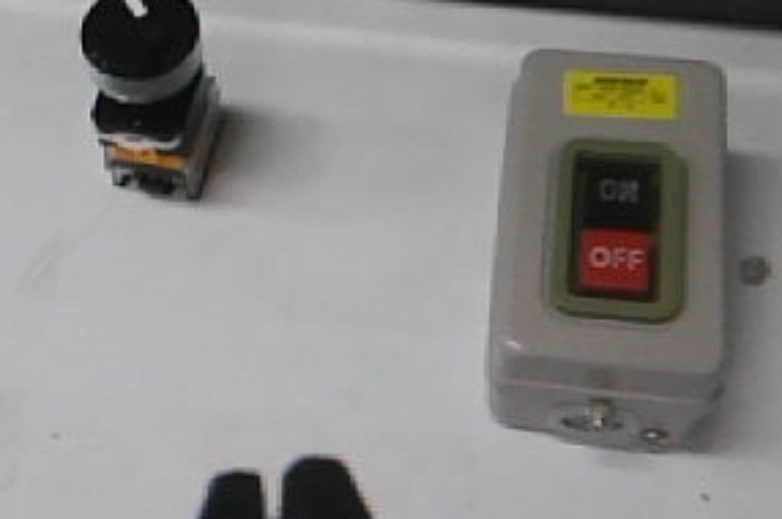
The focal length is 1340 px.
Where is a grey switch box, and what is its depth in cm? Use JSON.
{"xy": [608, 296], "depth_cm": 34.6}
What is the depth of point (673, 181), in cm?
36.2
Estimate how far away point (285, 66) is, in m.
0.457
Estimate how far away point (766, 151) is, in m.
0.427
